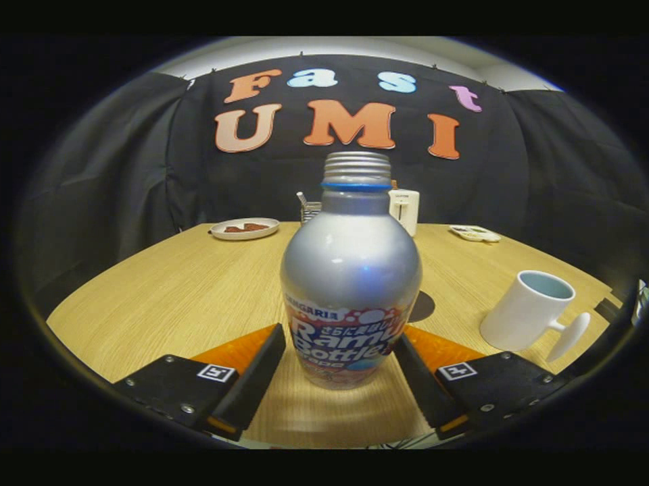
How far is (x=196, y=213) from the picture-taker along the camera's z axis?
0.760 metres

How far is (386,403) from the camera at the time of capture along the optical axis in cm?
10.6

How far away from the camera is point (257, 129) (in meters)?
0.635

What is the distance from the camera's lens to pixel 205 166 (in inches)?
27.23

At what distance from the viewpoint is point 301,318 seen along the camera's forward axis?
92 mm

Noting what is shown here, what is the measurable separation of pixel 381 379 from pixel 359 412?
0.037 m

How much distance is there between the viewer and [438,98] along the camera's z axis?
0.543 meters

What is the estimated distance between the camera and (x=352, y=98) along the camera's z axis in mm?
574

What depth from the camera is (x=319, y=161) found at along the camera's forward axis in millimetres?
669

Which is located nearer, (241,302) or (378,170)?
(378,170)

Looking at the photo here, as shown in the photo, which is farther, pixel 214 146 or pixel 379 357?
pixel 214 146

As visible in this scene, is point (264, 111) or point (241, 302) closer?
point (241, 302)

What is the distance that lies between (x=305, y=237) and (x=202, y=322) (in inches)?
7.54

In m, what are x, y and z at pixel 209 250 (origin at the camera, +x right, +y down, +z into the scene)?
(-0.242, 0.017, 0.424)

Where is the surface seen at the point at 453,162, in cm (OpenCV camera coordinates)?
(44.4, -32.7, 62.6)

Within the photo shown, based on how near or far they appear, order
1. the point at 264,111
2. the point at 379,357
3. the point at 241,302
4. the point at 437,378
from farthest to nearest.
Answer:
the point at 264,111, the point at 241,302, the point at 379,357, the point at 437,378

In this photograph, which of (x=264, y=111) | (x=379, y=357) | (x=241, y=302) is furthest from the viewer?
(x=264, y=111)

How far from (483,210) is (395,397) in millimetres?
831

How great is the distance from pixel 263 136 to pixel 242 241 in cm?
44.1

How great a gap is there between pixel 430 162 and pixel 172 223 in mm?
995

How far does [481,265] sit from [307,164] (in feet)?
1.946

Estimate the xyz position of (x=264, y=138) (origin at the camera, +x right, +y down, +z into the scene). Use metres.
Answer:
(-0.201, -0.405, 0.646)

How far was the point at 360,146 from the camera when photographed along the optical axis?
2.091ft
